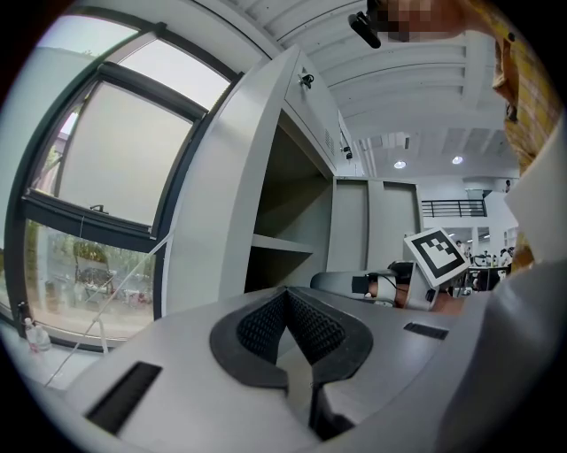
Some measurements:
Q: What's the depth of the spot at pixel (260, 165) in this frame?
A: The spot at pixel (260, 165) appears at a camera distance of 15.4 cm.
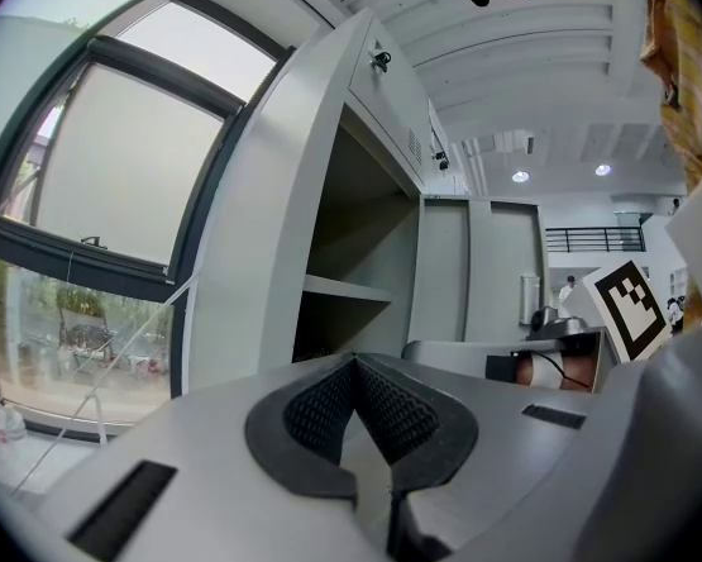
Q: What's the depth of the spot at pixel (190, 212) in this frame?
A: The spot at pixel (190, 212) appears at a camera distance of 56.2 cm.
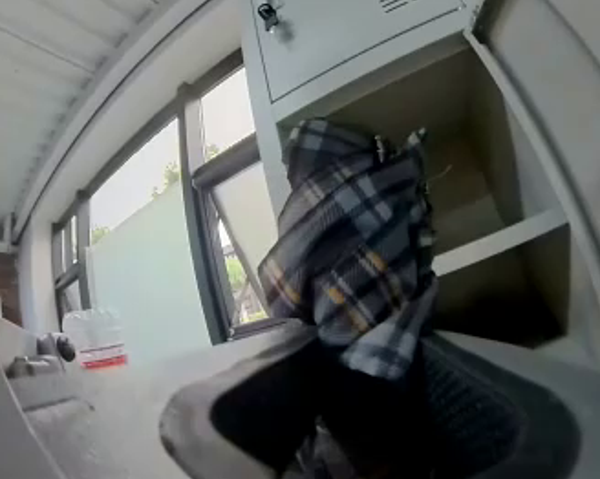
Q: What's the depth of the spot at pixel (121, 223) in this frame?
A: The spot at pixel (121, 223) appears at a camera distance of 203.3 cm.
